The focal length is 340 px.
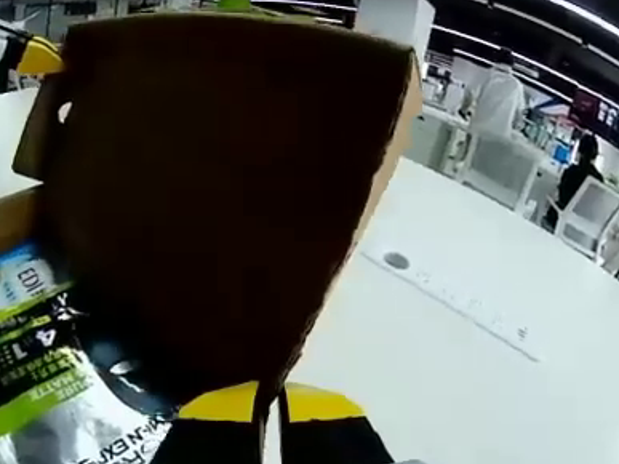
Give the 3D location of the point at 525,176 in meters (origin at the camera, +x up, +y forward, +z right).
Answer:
(0.312, 1.624, 1.238)

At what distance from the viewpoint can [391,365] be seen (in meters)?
0.300

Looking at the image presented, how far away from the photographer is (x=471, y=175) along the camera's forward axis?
1878mm

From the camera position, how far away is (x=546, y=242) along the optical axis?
0.723m

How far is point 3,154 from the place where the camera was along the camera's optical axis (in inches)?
18.54

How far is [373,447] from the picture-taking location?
2.80 inches

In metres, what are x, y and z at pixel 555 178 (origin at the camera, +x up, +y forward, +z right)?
(0.429, 2.164, 1.996)

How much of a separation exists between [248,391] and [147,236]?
0.117m

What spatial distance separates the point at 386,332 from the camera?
34.0 cm

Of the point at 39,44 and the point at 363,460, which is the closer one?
the point at 363,460

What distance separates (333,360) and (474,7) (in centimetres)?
596.4

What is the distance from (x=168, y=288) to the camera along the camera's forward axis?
171 mm

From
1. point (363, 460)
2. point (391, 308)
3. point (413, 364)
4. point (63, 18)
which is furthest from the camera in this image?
point (63, 18)

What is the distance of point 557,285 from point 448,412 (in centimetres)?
45.9

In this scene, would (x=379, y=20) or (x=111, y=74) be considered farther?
(x=379, y=20)

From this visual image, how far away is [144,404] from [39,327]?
94 millimetres

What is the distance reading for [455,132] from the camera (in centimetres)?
315.5

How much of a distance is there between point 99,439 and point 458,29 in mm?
6947

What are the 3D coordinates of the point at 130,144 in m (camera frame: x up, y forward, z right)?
(0.056, 0.186, -0.111)

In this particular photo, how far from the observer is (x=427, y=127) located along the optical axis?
287.8 centimetres

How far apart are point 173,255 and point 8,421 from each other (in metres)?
0.138

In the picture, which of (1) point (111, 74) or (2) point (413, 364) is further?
(2) point (413, 364)

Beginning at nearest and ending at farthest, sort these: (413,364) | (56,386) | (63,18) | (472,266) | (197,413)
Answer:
(197,413)
(56,386)
(413,364)
(472,266)
(63,18)
